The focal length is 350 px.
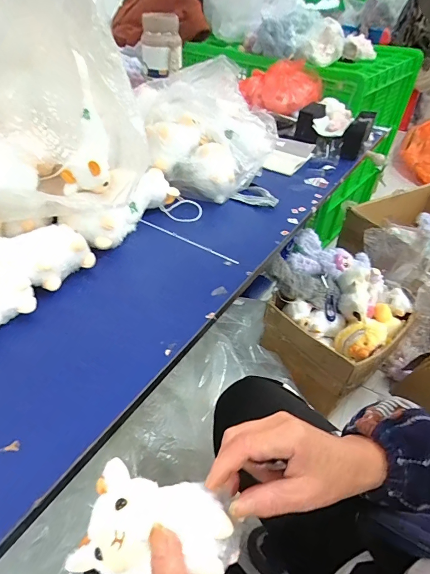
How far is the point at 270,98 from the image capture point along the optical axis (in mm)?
834

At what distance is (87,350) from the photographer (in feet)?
1.355

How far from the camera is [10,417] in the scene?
390 mm

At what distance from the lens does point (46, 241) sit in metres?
0.413

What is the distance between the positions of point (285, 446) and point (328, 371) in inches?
22.24

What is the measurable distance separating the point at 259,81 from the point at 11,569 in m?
1.074

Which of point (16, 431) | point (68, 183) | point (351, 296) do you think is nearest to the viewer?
point (16, 431)

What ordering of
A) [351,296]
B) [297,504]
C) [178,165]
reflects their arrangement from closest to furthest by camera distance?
[297,504]
[178,165]
[351,296]

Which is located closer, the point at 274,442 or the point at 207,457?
the point at 274,442

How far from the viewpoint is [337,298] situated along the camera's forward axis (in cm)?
83.5

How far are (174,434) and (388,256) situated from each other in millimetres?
684

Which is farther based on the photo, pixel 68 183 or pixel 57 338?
pixel 68 183

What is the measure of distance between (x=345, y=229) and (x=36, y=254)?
0.978 meters

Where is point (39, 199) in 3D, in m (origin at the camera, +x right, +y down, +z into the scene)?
(-0.201, -0.100, 0.400)

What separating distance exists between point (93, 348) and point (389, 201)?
1.170 metres

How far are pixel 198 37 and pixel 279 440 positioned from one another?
127.1 centimetres

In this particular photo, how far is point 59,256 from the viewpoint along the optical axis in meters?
0.407

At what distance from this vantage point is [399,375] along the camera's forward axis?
3.158 feet

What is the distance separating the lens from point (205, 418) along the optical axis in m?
0.611

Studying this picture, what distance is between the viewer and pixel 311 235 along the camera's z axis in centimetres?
91.1

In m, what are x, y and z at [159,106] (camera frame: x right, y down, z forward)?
(-0.087, -0.282, 0.544)

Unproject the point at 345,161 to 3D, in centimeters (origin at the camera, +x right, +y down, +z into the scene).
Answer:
(28.1, -27.0, 75.4)

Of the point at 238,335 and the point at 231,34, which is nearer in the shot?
the point at 238,335
